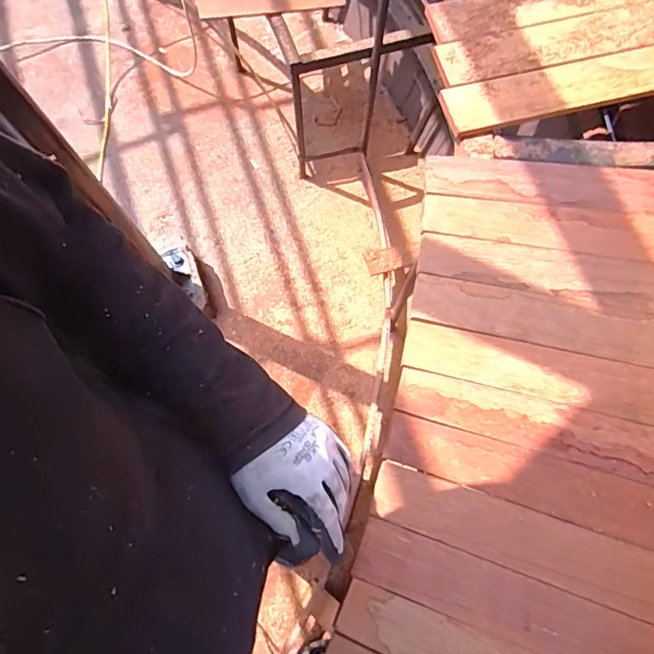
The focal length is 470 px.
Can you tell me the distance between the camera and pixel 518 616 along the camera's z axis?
0.429 metres

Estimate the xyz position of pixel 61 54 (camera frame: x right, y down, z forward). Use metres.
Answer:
(-0.909, -0.932, 1.623)

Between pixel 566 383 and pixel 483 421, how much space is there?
9.9 cm

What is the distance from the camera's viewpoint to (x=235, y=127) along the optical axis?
5.069 ft

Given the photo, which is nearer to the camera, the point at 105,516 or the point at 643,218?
the point at 105,516

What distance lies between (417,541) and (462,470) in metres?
0.080

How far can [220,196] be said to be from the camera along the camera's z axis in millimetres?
1487

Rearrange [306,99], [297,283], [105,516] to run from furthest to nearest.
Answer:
1. [306,99]
2. [297,283]
3. [105,516]

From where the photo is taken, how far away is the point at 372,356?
1.321 m

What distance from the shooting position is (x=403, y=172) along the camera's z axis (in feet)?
4.924

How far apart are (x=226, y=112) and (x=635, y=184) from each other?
133.3 centimetres

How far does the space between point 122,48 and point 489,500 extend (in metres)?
1.826

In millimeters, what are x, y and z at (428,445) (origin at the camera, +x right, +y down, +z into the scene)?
(101, 117, 469)

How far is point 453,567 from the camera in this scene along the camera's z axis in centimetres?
43.5

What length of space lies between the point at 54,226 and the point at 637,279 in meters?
0.567

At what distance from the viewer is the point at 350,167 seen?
1490 millimetres

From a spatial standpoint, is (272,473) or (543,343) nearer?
(272,473)

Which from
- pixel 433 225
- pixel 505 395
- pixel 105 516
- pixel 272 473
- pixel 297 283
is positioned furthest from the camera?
pixel 297 283

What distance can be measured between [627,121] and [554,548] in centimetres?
78.4

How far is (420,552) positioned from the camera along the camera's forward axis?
437 mm

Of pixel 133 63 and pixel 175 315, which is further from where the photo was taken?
pixel 133 63

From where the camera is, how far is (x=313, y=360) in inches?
53.12

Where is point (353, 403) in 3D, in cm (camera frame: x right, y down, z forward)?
(7.2, 20.9, 129.5)
